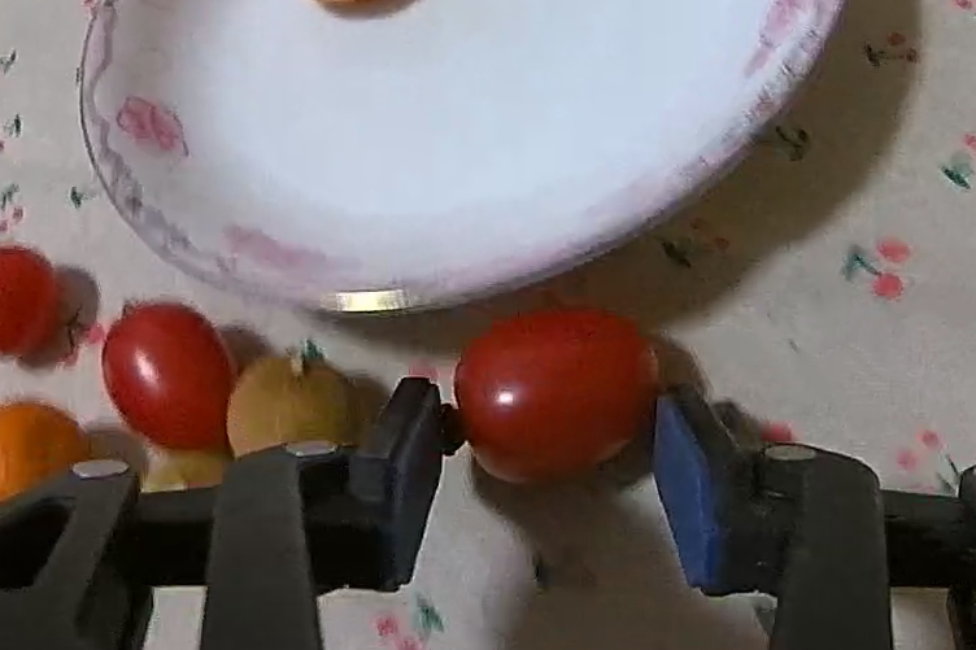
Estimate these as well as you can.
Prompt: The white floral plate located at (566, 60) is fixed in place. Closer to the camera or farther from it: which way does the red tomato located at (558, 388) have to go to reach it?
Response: farther

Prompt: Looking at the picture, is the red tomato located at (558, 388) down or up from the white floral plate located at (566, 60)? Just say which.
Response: down

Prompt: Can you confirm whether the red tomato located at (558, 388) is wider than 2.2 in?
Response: nope

